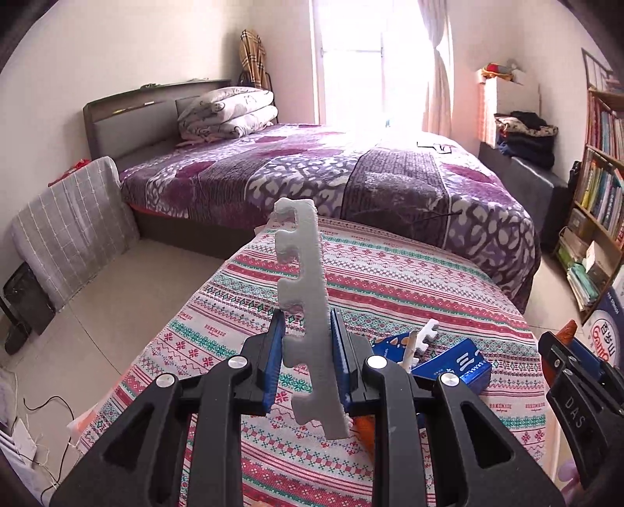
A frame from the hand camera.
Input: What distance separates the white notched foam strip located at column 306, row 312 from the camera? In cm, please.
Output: 11.2
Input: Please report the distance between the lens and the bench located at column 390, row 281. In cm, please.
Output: 38.2
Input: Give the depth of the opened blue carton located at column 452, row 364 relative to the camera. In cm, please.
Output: 22.8
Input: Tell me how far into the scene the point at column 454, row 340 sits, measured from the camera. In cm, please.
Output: 29.0
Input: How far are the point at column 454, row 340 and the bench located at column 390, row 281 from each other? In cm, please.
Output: 14.6
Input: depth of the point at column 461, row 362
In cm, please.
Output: 22.7
